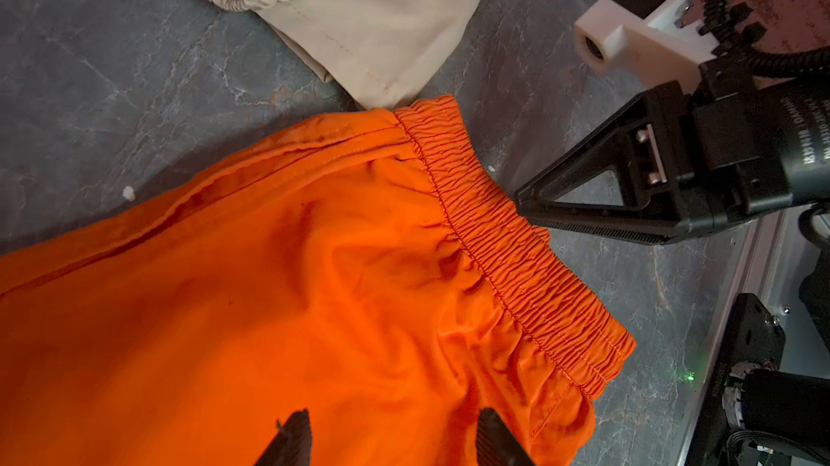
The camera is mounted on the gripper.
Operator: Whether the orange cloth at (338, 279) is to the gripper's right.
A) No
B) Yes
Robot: A) No
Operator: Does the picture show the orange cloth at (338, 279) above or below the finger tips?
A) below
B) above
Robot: B) above
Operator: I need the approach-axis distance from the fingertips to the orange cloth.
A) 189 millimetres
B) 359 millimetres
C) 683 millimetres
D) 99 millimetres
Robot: D) 99 millimetres
